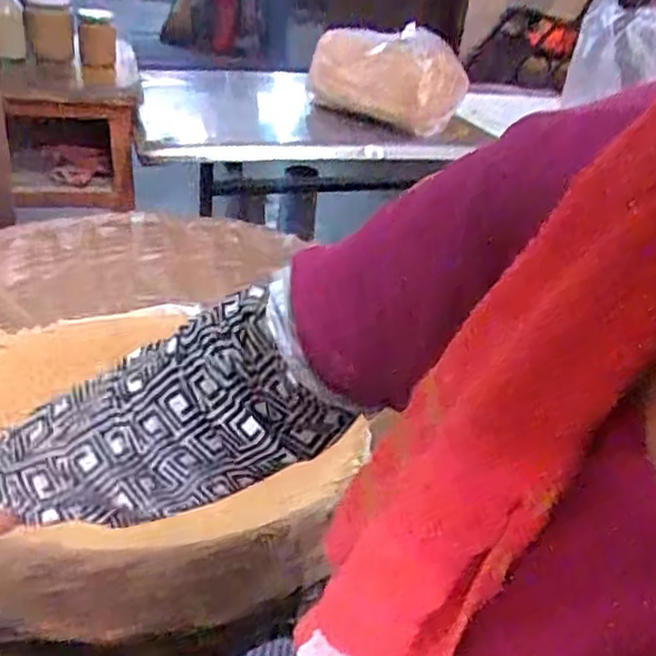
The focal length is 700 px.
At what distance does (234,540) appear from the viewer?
652 mm

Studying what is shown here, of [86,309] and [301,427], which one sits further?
[86,309]

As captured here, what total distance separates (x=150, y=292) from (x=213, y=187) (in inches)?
9.15

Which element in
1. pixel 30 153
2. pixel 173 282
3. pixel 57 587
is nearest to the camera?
pixel 57 587

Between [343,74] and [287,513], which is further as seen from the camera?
[343,74]

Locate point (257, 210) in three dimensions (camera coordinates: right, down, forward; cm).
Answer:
(-15.0, -24.9, 148.2)

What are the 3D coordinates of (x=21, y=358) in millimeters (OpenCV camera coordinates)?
(-500, 50, 1147)

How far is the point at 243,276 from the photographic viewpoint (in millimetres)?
1331

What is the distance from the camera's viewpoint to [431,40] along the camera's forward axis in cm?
129.4

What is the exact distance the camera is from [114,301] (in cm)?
122.9

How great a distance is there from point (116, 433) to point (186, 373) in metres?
0.06

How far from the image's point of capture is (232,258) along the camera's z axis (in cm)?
128.9

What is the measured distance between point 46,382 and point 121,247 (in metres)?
0.26

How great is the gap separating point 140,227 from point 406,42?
611 mm

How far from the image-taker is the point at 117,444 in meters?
0.43

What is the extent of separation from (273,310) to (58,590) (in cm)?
38.5

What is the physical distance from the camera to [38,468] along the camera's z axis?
437mm

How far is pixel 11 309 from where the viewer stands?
1098mm

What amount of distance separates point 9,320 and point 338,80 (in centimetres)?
68.3

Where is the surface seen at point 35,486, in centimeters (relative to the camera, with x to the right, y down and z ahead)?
(-18.3, 9.9, 43.8)

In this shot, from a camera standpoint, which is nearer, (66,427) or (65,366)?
(66,427)

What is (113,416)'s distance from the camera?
433 mm

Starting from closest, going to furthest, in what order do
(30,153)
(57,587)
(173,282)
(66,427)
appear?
(66,427), (57,587), (30,153), (173,282)
